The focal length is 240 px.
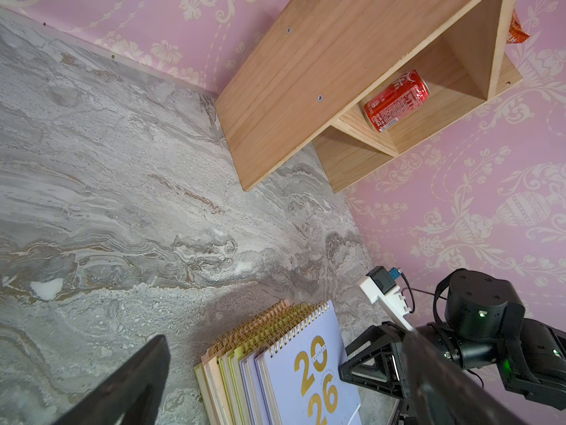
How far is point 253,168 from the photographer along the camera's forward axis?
443 millimetres

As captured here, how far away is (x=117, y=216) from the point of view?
285 millimetres

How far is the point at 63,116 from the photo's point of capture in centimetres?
28.8

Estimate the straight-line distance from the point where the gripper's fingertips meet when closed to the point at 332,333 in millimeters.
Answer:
276

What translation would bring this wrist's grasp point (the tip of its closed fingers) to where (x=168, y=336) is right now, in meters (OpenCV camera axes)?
(-0.131, 0.083, 0.178)

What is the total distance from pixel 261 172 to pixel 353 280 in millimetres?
376

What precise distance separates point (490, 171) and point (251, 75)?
26.05 inches

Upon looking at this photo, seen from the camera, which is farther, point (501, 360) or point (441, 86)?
point (441, 86)

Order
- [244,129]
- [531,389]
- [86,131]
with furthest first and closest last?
[244,129] → [86,131] → [531,389]

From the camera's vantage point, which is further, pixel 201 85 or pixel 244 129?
pixel 201 85

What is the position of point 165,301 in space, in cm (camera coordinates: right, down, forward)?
(-13.9, 9.9, 28.6)

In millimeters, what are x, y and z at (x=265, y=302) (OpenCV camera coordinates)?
(-28, 137, 390)

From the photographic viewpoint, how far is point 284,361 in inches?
10.26

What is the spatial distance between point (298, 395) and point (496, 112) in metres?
0.78

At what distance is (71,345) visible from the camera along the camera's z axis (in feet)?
0.71

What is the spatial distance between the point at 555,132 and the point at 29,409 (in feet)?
3.19

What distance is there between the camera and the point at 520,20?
0.58 meters

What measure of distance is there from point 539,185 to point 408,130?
337 mm

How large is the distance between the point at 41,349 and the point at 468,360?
1.407ft

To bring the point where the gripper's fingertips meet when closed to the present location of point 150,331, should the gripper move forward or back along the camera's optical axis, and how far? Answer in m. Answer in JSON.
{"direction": "forward", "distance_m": 0.167}

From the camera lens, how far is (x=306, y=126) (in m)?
0.36

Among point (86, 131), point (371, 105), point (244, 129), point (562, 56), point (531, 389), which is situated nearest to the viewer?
point (531, 389)

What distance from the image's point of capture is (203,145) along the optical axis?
43.6cm

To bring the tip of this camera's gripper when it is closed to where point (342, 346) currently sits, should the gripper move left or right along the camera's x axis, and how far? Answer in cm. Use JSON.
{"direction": "right", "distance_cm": 8.5}

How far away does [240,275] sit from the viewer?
376 mm

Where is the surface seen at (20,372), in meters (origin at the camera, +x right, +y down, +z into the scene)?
(-0.206, 0.117, 0.191)
